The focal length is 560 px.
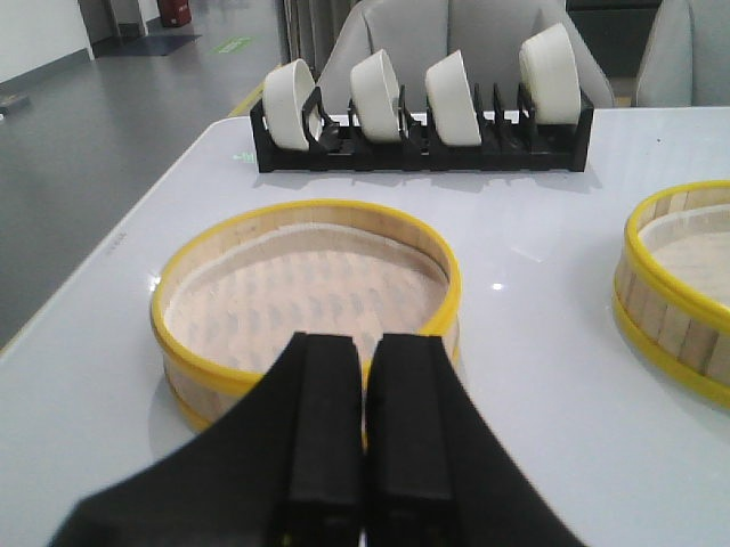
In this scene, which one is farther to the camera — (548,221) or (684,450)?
(548,221)

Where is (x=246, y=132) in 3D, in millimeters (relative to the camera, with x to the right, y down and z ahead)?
(-180, -175, 847)

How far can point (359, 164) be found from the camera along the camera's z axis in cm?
69.6

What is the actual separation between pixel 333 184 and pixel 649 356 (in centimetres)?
40.0

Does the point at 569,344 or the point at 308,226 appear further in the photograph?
the point at 308,226

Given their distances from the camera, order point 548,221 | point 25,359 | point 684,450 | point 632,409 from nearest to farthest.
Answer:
point 684,450
point 632,409
point 25,359
point 548,221

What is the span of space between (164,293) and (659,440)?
13.44 inches

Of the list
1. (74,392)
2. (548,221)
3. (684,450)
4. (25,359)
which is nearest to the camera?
(684,450)

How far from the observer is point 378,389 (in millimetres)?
97

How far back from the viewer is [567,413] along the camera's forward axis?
36.7 centimetres

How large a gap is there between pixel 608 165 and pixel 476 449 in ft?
2.214

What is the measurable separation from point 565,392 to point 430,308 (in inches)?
4.24

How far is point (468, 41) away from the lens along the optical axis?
97.5 cm

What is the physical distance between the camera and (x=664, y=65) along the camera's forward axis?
91.2 cm

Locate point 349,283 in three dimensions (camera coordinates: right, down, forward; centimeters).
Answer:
(-1.3, 2.8, 45.5)

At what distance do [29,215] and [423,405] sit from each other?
2.725 m

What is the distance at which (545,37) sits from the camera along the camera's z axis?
25.35 inches

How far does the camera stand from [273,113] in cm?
67.5

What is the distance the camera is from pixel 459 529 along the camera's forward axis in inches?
2.65

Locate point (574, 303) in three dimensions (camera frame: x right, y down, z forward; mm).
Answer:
(171, 45, 461)

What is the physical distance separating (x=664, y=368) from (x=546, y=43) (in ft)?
1.312

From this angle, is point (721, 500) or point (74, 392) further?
point (74, 392)

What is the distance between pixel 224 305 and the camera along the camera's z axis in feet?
1.433
